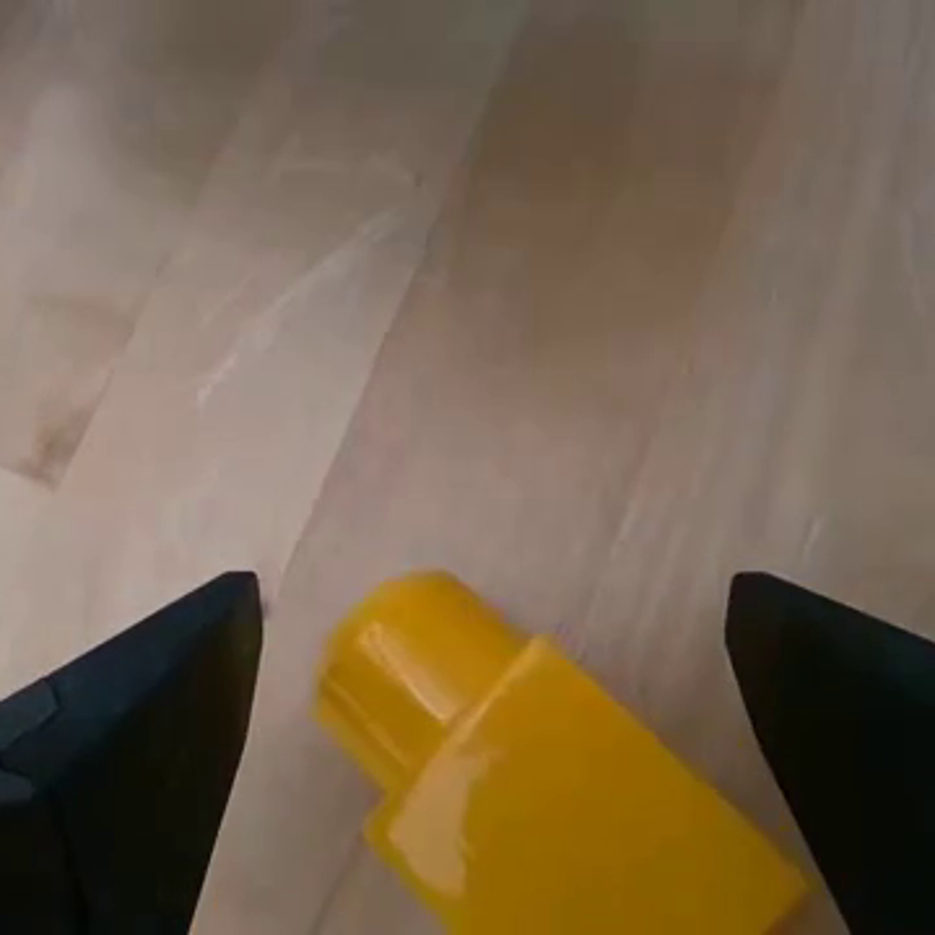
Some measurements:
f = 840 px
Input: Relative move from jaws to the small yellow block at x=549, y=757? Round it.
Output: 1 cm to the right, 1 cm down and 2 cm back
